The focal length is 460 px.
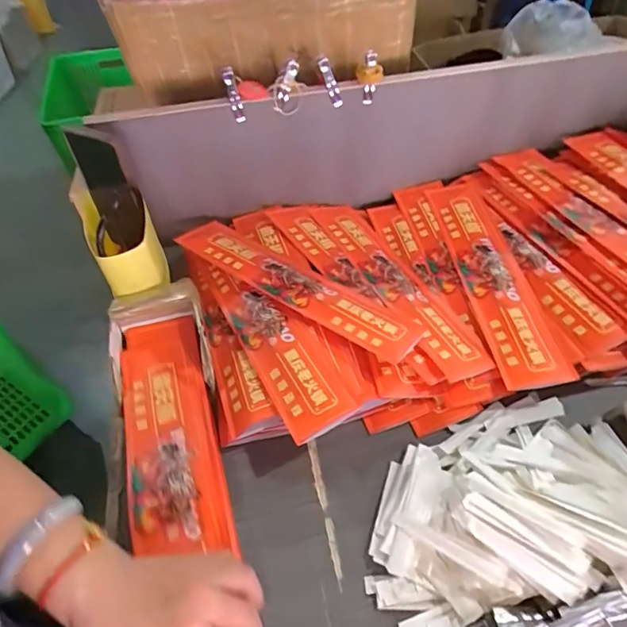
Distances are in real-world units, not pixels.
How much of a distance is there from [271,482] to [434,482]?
15.9cm

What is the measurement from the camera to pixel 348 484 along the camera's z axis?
452mm

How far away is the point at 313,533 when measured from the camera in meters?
0.423

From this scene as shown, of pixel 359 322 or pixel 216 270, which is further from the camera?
pixel 216 270

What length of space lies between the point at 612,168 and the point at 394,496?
51.8 centimetres

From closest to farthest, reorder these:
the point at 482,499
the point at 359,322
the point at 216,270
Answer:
the point at 482,499, the point at 359,322, the point at 216,270

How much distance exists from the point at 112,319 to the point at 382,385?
0.318 m

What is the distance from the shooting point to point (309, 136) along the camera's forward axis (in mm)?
626

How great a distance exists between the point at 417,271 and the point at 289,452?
0.940ft

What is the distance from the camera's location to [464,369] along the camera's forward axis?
48.3 cm

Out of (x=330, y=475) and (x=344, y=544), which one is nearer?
(x=344, y=544)

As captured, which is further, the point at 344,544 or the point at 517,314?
the point at 517,314

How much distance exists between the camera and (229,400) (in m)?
0.489

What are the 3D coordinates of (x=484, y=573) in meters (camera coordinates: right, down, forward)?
(0.135, 0.206, 0.361)

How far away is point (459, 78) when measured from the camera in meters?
0.586

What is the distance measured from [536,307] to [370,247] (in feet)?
0.716

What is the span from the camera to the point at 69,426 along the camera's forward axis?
124.0cm

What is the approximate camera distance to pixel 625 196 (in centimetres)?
57.1

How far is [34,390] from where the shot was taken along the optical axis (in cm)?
135.4

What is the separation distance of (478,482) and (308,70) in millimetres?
586

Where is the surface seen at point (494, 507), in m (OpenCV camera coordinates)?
(0.152, 0.162, 0.382)

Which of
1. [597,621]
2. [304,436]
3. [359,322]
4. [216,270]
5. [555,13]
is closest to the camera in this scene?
[597,621]

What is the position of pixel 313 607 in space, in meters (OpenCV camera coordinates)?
(0.000, 0.248, 0.385)
